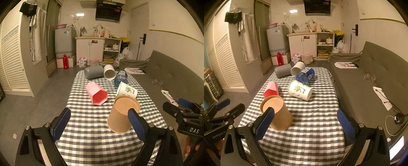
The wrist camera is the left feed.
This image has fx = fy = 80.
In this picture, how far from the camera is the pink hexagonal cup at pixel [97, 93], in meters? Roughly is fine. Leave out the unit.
0.27
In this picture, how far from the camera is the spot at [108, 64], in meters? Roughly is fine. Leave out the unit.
2.17
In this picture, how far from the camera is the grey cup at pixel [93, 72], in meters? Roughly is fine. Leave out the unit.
0.44
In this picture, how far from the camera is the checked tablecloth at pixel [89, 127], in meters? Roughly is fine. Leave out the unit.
0.22
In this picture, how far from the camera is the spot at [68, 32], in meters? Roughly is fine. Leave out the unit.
1.43
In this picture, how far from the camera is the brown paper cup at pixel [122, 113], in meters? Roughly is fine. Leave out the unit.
0.17
